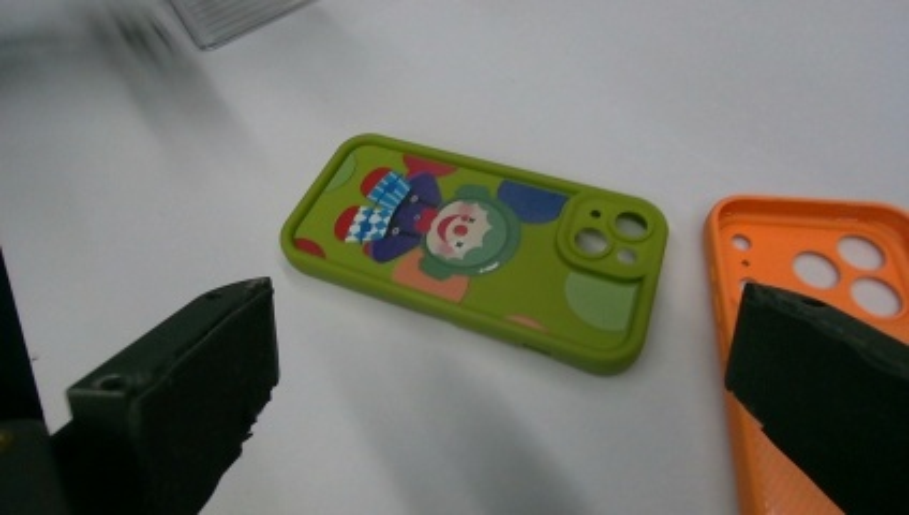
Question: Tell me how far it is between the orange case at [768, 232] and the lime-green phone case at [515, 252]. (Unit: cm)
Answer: 10.4 centimeters

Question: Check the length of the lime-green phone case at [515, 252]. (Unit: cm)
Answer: 15.0 centimeters

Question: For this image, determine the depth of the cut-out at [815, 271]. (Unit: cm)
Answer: 17.9 centimeters

